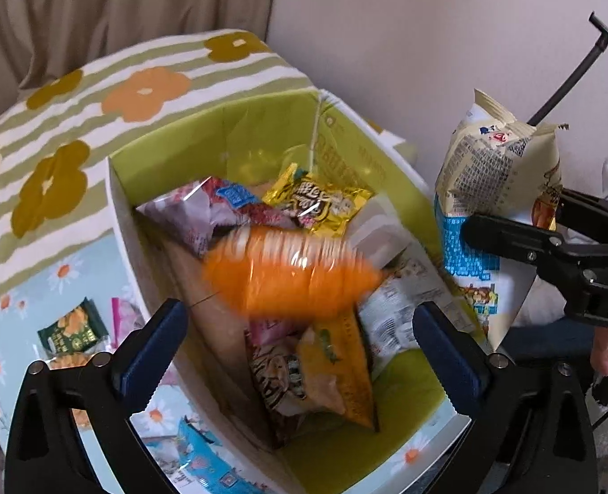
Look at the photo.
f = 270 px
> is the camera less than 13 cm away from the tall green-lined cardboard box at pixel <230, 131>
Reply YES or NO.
NO
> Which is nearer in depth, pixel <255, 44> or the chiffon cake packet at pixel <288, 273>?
the chiffon cake packet at pixel <288, 273>
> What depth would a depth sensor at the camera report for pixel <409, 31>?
roughly 55.7 cm
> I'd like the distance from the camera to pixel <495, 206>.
roughly 10.7 cm
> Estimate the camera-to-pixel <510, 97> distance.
roughly 44.4 cm
